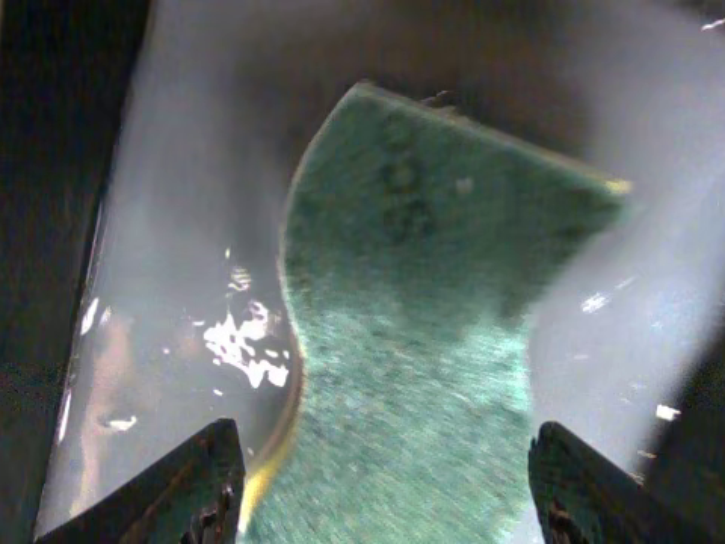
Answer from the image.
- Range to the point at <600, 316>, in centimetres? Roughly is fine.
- ~14 cm
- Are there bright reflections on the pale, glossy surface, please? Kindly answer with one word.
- Yes
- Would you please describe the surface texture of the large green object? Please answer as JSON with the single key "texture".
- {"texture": "rough and fibrous"}
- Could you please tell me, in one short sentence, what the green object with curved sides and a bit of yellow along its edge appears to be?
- It appears to be a sponge with a green scouring surface.
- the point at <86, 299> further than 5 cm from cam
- yes
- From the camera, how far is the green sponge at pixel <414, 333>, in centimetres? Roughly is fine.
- ~12 cm
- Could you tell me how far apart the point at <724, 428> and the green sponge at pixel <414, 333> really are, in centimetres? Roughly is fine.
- ~9 cm
